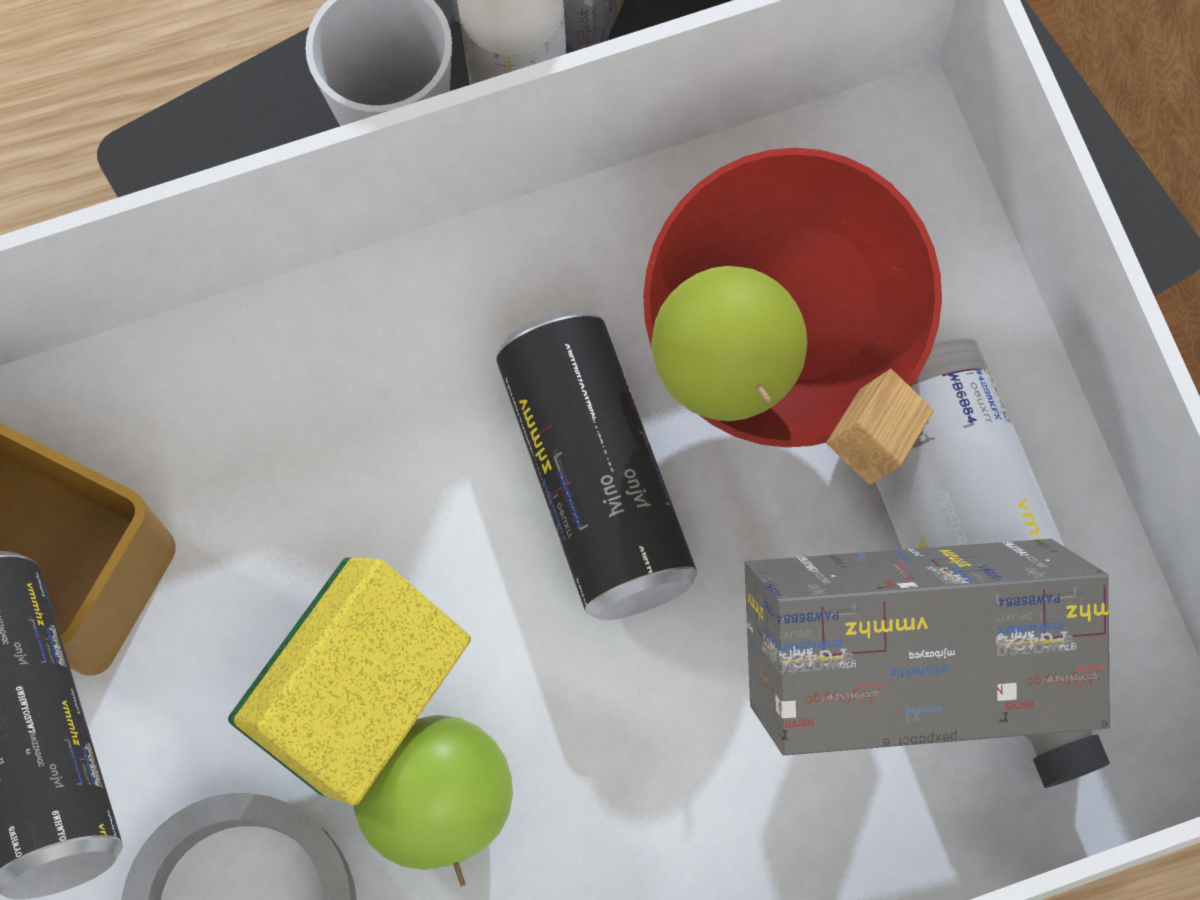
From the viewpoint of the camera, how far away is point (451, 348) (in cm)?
102.2

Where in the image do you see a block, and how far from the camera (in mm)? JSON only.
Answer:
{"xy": [880, 427], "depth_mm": 889}

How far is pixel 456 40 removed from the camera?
1.072 m

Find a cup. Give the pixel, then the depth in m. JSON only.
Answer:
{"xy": [378, 55], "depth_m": 1.019}

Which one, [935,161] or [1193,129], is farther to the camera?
[1193,129]

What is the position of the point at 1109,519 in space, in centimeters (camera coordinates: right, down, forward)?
(23.5, 3.2, 99.4)

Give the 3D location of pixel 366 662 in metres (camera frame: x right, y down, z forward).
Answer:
(-0.097, 0.088, 0.890)

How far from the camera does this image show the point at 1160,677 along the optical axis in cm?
97.3

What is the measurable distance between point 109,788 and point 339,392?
0.210 m

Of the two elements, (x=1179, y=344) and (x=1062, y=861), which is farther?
(x=1179, y=344)

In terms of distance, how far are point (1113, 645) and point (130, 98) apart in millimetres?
541

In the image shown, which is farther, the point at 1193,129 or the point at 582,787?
the point at 1193,129

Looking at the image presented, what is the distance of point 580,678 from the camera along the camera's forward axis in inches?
38.41

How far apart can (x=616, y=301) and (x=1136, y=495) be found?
0.847ft

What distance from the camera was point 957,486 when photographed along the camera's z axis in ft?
3.057

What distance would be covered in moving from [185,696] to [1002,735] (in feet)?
1.214

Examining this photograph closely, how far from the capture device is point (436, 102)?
93.0 cm

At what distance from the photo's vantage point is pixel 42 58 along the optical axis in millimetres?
1072

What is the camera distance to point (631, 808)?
0.958 m
